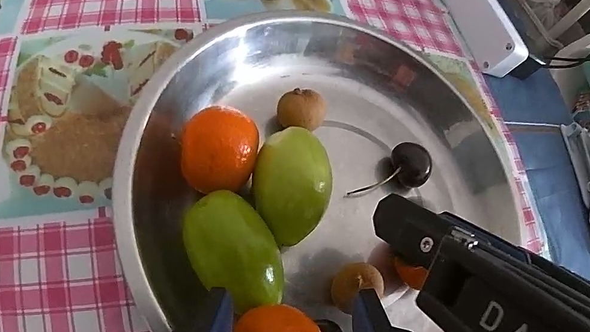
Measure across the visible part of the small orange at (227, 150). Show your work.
Physical size ≈ 3.4 cm
Endpoints: (181, 148), (257, 152)
Size in the image = √((257 - 181)² + (152 - 148)²) = 76 px
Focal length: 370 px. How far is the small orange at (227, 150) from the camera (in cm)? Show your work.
Distance = focal length × physical size / size in the image = 370 × 3.4 / 76 = 16.6 cm
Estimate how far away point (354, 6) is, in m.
0.276
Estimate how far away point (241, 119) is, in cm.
16.1
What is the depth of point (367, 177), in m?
0.217
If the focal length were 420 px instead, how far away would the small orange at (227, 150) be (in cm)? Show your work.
Distance = focal length × physical size / size in the image = 420 × 3.4 / 76 = 18.8 cm
